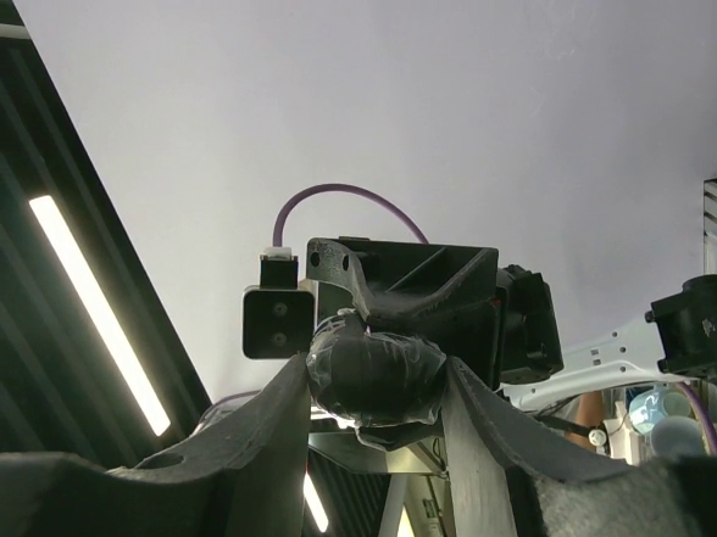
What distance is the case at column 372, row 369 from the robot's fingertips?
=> approx 2.6 centimeters
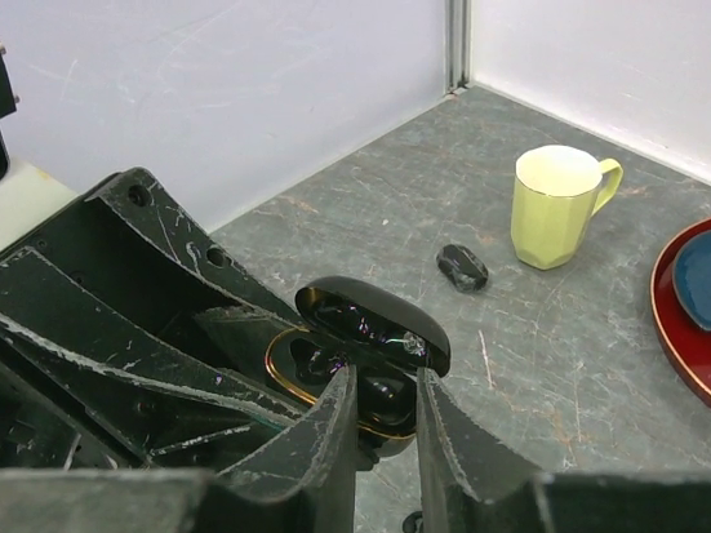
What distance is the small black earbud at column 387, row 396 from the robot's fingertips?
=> approx 0.6 centimeters
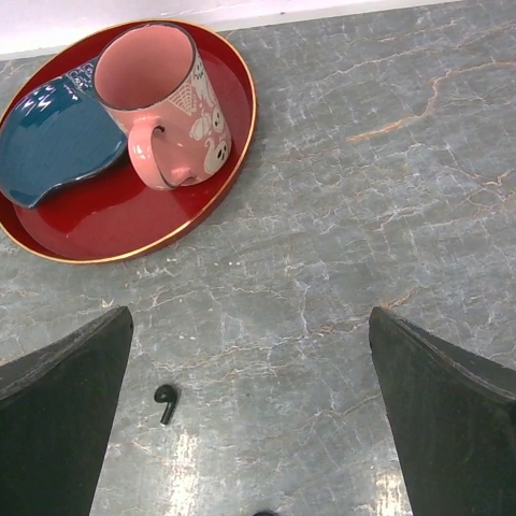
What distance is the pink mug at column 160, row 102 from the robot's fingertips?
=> approx 21.5 centimeters
